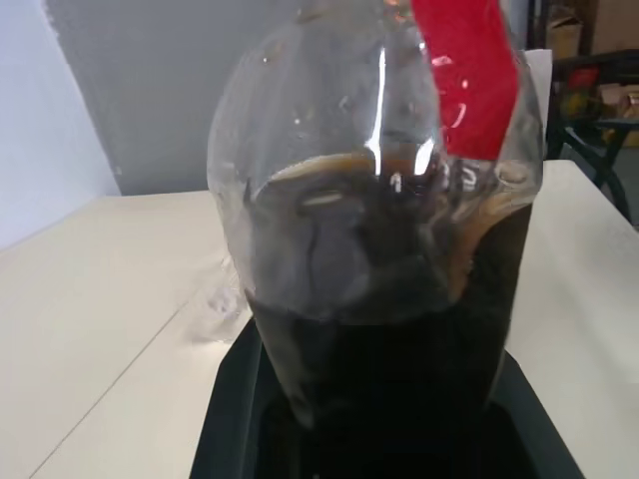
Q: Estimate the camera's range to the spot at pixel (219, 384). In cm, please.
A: Approximately 6.5 centimetres.
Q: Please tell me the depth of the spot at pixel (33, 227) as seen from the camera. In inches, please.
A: Estimated at 25.8 inches.
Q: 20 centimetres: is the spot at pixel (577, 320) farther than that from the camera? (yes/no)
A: yes
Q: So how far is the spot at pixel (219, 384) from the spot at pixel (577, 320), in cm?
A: Approximately 28.0 centimetres.
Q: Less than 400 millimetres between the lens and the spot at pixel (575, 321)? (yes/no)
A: yes
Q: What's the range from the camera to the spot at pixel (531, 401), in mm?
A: 64 millimetres from the camera.
